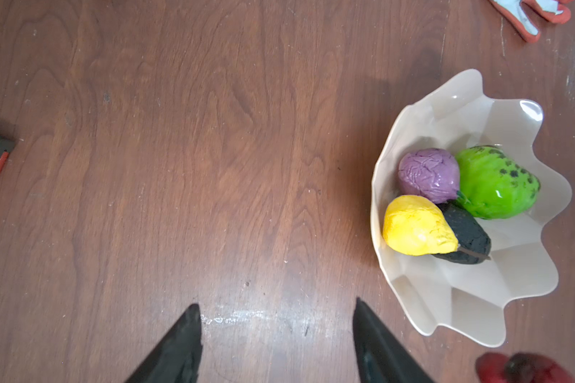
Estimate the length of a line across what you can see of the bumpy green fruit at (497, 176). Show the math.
Physical size ≈ 6.7 cm
Opposite edges: (497, 148), (499, 218)
Apparent size = sqrt((499 - 497)^2 + (218 - 148)^2) = 70 px
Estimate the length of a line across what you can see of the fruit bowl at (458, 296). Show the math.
Physical size ≈ 24.3 cm
Opposite edges: (449, 327), (486, 96)
Apparent size = sqrt((486 - 449)^2 + (327 - 96)^2) = 234 px
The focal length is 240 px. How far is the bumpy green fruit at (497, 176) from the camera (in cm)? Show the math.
Distance from the camera = focal length * physical size / apparent size = 240 * 6.7 / 70 = 23.0 cm
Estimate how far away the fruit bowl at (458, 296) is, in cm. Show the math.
Distance from the camera = focal length * physical size / apparent size = 240 * 24.3 / 234 = 24.9 cm
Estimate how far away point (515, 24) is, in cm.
34.6
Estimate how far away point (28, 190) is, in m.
0.20
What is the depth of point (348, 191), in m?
0.28
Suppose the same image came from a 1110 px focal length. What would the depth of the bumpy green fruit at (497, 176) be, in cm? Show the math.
Distance from the camera = focal length * physical size / apparent size = 1110 * 6.7 / 70 = 106.2 cm
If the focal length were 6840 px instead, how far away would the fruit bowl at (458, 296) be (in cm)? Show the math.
Distance from the camera = focal length * physical size / apparent size = 6840 * 24.3 / 234 = 710.3 cm
